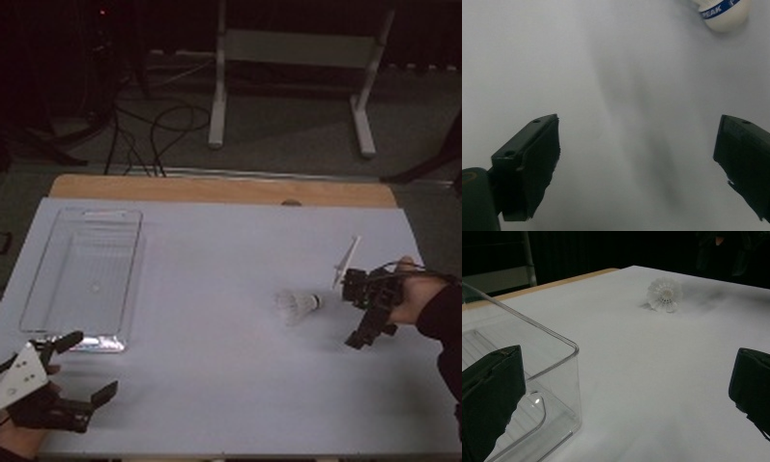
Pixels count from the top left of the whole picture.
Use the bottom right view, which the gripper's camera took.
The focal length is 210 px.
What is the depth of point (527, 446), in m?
0.133
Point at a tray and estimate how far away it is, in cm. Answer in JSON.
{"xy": [548, 334], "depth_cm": 15.6}
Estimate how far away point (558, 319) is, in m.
0.354
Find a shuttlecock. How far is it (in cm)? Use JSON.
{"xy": [664, 294], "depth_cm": 39.2}
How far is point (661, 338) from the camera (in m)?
0.308
